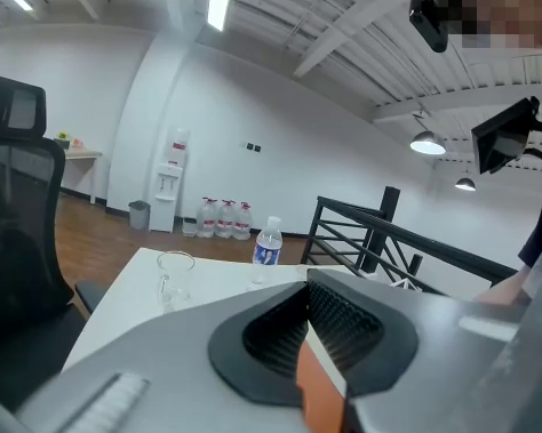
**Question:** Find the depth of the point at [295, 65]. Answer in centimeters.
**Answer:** It's about 213.4 cm away.

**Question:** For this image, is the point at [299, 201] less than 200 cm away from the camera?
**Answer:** No

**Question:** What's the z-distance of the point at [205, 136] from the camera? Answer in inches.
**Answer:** I'd estimate 89.0 in.

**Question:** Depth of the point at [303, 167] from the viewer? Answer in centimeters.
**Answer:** I'd say 273.5 cm.

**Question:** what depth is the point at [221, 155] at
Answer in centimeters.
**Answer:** The point at [221, 155] sits about 240.9 cm away.

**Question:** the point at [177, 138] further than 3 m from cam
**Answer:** No

